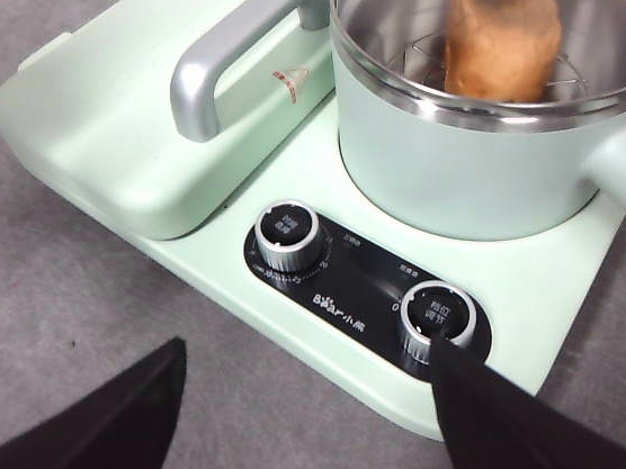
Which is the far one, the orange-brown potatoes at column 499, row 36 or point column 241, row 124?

point column 241, row 124

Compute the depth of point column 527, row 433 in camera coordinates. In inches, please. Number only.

3.1

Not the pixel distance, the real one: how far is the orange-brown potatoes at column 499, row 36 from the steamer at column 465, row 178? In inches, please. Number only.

2.7

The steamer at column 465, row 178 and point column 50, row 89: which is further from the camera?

point column 50, row 89

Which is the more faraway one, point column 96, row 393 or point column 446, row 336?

point column 446, row 336

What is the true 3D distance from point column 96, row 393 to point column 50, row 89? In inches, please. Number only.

10.9

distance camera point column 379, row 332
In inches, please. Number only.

9.5

